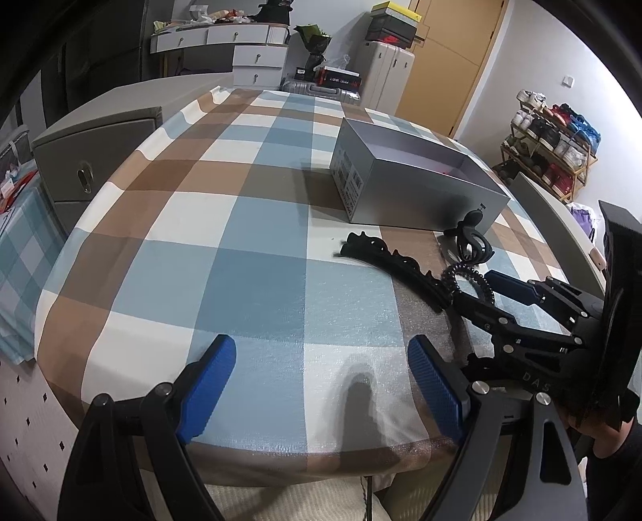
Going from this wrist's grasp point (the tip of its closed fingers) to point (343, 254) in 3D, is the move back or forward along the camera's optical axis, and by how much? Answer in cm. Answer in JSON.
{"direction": "forward", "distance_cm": 4.9}

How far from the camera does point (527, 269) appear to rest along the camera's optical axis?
0.244m

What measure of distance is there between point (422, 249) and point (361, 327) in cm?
10.4

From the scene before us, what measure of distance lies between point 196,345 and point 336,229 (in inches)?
5.36

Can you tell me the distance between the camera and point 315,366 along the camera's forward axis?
0.127m

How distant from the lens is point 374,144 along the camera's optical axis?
0.240 meters

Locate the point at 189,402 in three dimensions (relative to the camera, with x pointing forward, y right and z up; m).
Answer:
(0.065, -0.043, -0.042)

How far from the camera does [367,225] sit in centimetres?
21.0

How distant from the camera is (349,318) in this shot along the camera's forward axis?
15.0 centimetres

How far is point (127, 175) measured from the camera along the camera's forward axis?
0.606 ft

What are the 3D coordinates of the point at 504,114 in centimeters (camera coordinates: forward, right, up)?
(134.2, 157.9, 138.5)

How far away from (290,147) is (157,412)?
300 millimetres

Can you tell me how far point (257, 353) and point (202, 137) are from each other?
291 mm

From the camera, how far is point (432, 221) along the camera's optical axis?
0.218 m

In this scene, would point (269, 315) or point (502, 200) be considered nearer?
point (269, 315)

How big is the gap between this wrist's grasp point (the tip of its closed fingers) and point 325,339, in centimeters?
0.8

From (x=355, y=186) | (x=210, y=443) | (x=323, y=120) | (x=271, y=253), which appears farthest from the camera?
(x=323, y=120)

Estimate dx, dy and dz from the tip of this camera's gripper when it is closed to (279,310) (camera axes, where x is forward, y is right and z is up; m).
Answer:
(0.013, -0.025, 0.013)

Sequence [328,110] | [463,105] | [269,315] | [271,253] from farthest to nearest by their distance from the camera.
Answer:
[463,105], [328,110], [271,253], [269,315]

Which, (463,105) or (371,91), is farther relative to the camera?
(463,105)

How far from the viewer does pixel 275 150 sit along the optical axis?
0.876 ft

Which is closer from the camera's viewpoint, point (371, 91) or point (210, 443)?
point (210, 443)

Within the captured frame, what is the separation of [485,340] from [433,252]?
0.303ft

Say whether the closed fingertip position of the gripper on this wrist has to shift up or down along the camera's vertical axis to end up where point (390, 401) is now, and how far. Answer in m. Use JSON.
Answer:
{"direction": "down", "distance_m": 0.036}

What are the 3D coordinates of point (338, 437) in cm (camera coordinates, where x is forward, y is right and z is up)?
(10.4, 0.8, -8.2)

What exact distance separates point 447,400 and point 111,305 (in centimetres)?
18.4

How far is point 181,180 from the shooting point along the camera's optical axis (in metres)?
0.199
